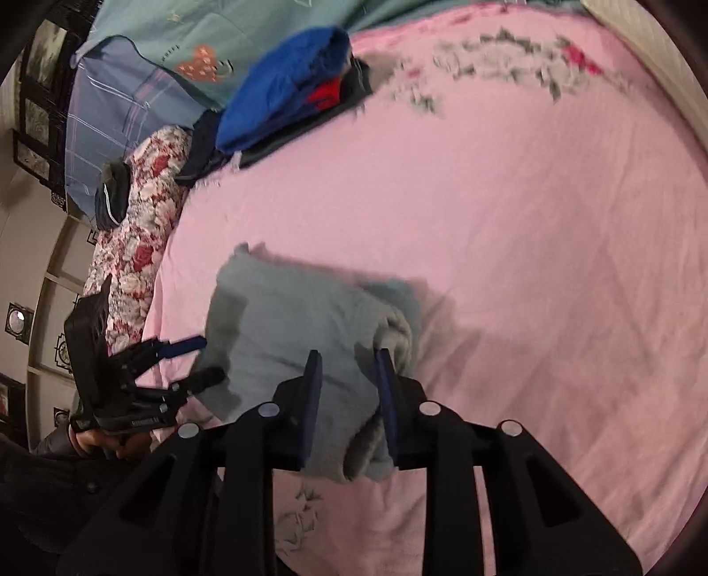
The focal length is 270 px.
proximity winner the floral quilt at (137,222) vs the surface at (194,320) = the surface at (194,320)
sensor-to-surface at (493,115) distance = 19.7 cm
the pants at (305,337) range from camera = 18.0 cm
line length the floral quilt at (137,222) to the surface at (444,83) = 75.1 cm
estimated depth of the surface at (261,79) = 28.6 cm
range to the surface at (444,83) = 24.4 cm
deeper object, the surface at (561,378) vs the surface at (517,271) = the surface at (517,271)
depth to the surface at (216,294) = 28.1 cm
